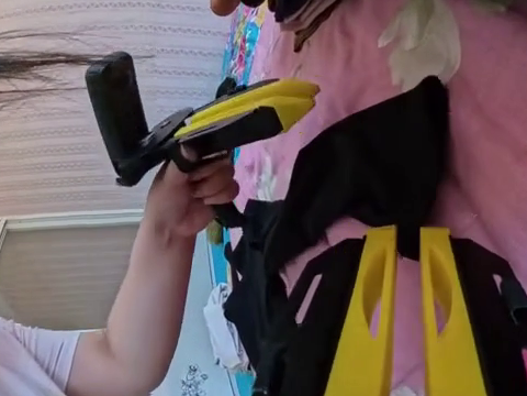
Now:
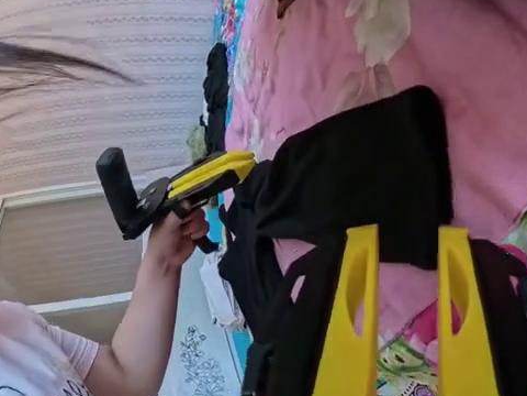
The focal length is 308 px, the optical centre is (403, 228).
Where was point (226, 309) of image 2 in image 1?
[230, 351]
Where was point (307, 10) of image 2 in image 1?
[330, 42]
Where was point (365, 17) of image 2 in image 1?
[402, 47]
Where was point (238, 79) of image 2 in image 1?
hidden
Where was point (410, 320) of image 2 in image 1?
hidden
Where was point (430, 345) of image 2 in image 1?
out of view
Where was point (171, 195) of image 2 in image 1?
moved
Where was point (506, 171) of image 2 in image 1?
out of view
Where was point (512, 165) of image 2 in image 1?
out of view
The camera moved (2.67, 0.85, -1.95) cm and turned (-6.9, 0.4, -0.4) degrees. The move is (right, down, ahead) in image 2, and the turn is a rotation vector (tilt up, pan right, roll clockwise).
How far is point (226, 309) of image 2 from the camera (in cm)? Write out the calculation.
Match in image 1: (230, 351)
Lens distortion: too large to triangulate
Estimated depth ≈ 91.0 cm
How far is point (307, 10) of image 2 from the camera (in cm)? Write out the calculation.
Match in image 1: (330, 42)
Lens distortion: too large to triangulate
Estimated depth ≈ 27.3 cm
